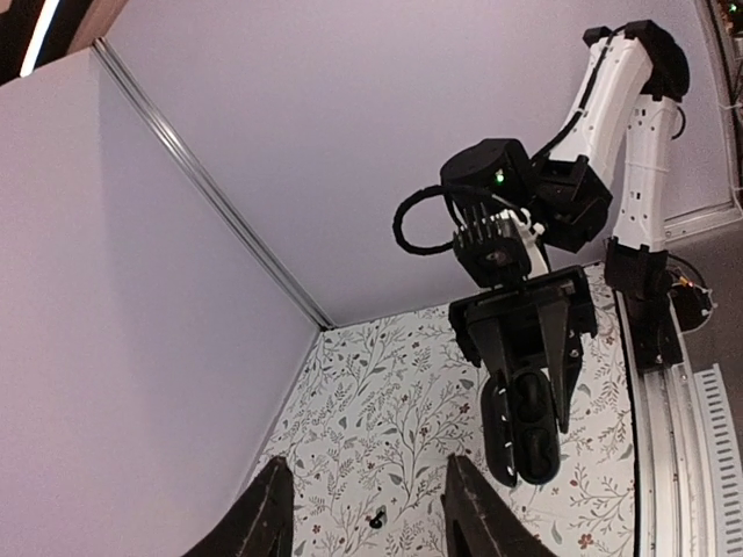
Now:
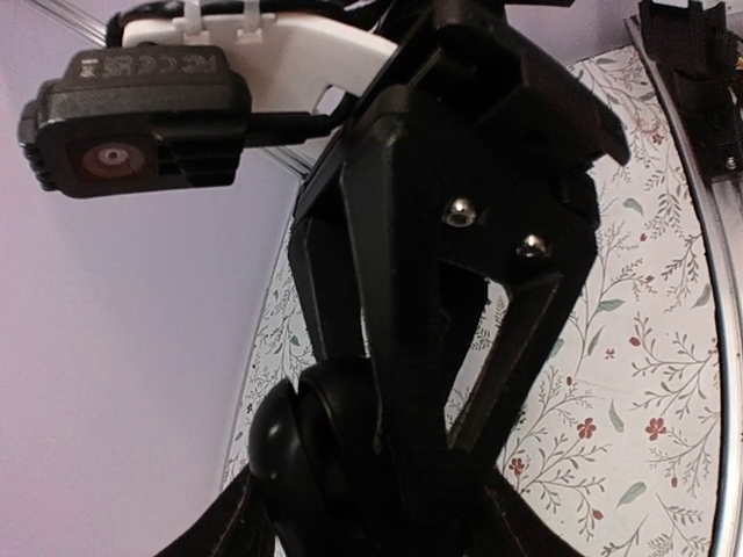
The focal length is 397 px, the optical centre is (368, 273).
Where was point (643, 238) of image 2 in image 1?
[588, 412]
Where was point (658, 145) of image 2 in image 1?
[609, 345]
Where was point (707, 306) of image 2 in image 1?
[629, 459]
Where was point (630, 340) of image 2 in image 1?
[571, 482]
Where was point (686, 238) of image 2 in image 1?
[619, 412]
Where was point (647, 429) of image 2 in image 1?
[579, 542]
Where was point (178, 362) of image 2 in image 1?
[190, 459]
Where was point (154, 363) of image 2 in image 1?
[171, 454]
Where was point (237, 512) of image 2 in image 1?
on the gripper
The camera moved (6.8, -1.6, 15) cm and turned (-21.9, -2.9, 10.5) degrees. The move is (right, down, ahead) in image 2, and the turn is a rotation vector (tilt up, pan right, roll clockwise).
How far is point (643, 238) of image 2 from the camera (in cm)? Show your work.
Same point in image 1: (588, 412)
Lens distortion: too large to triangulate
Depth ≈ 31.8 cm
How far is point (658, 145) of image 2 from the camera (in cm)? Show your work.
Same point in image 1: (609, 345)
Lens distortion: too large to triangulate
Depth ≈ 33.3 cm
